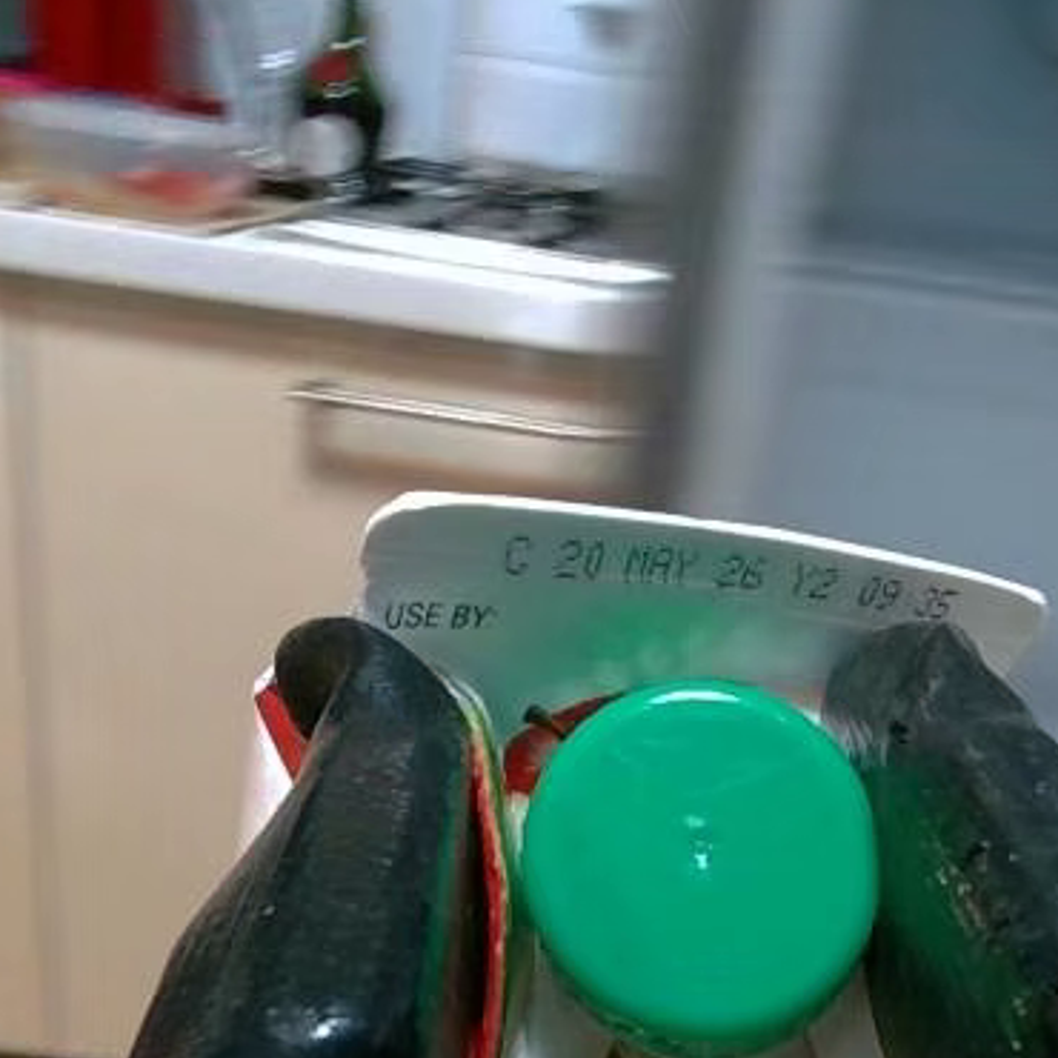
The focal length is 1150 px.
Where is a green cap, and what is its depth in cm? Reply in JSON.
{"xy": [699, 870], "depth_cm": 8.1}
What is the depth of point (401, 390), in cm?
73.5
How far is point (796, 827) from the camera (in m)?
0.083
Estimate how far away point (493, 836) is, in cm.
8.8
